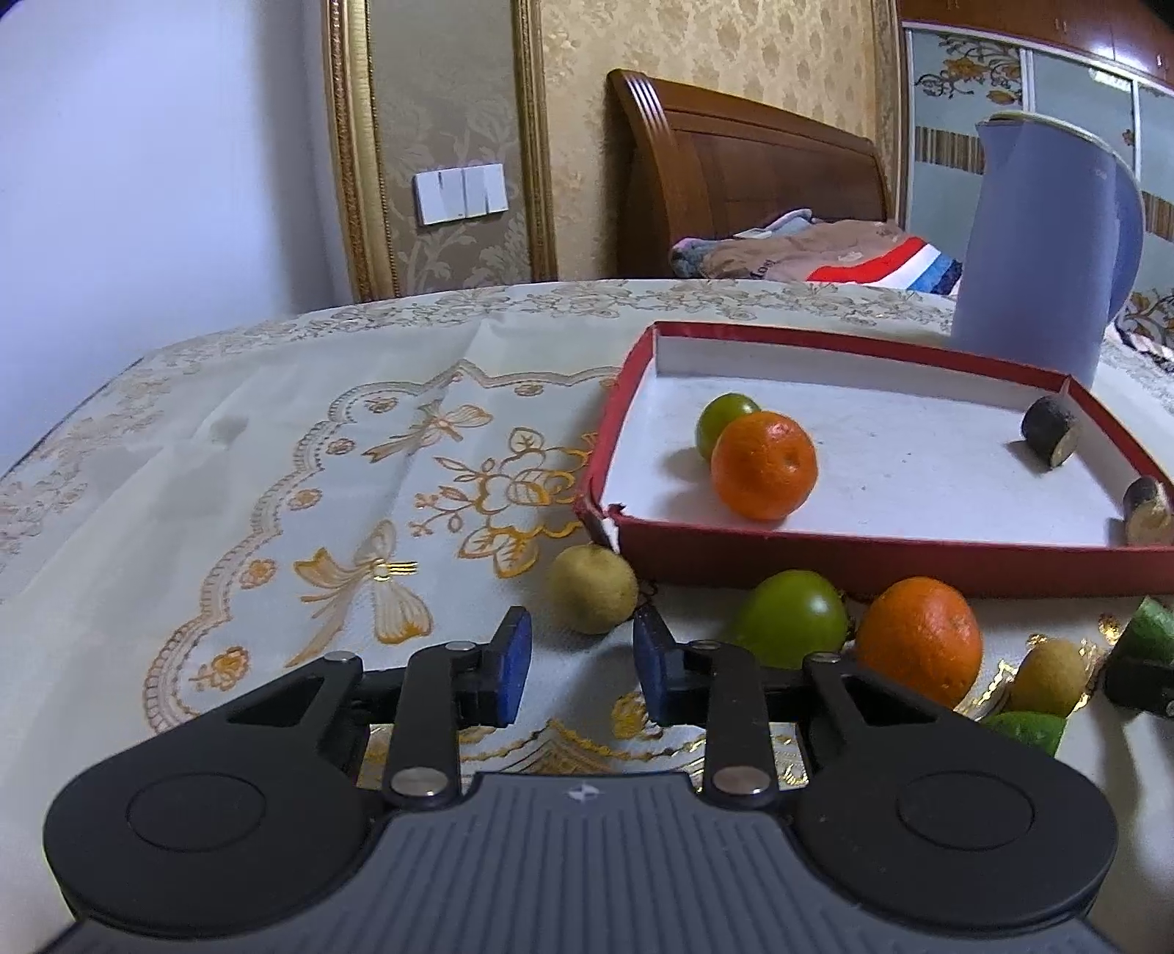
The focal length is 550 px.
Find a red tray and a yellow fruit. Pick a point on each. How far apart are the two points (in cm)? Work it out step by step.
Red tray: pixel (931, 485), depth ≈ 23.4 cm
Yellow fruit: pixel (593, 588), depth ≈ 16.8 cm
Offset across the image ≈ 17.4 cm
Depth offset = 23.4 - 16.8 = 6.6 cm
Distance = √(offset across the image² + depth offset²) = √(17.4² + 6.6²) = 18.6 cm
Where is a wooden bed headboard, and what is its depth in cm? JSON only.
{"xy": [719, 164], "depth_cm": 115.6}
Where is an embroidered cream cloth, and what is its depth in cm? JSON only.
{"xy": [360, 478], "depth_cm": 26.4}
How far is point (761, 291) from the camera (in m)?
0.53
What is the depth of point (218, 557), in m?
0.21
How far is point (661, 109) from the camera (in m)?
1.00
